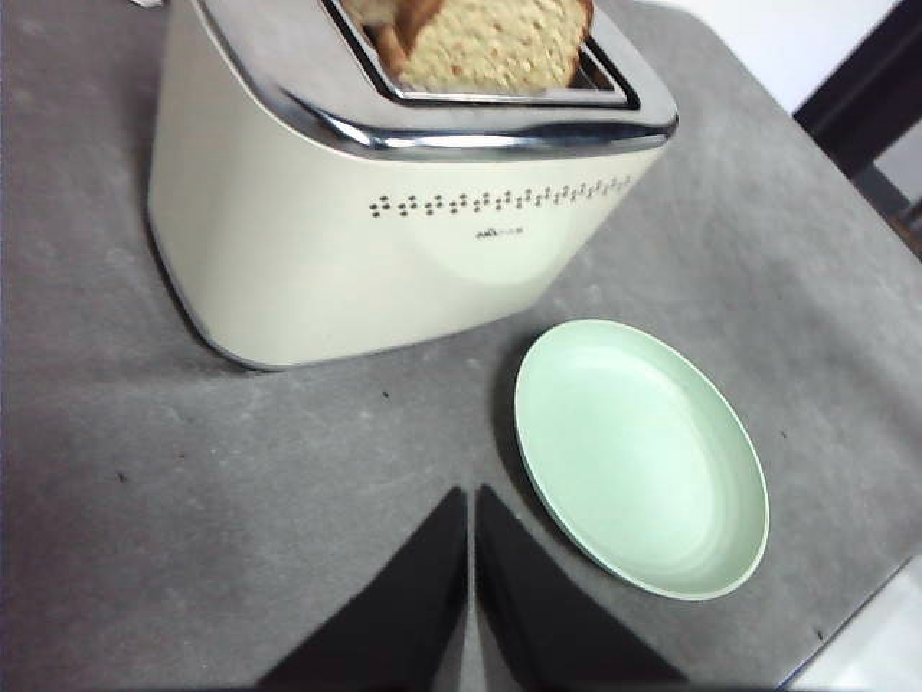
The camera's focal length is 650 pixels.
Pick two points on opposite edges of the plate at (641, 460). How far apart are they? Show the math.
True span ≈ 20.0 cm
Opposite edges: (530, 350), (752, 572)
Span in the image = sqrt((752 - 530)^2 + (572 - 350)^2) = 314 px
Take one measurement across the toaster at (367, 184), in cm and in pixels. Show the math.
True span ≈ 26.6 cm
Opposite edges: (150, 184), (631, 184)
Span in the image = 631 - 150 = 481 px
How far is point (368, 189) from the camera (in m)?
0.261
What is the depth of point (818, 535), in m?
0.503
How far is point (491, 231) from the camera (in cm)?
33.4
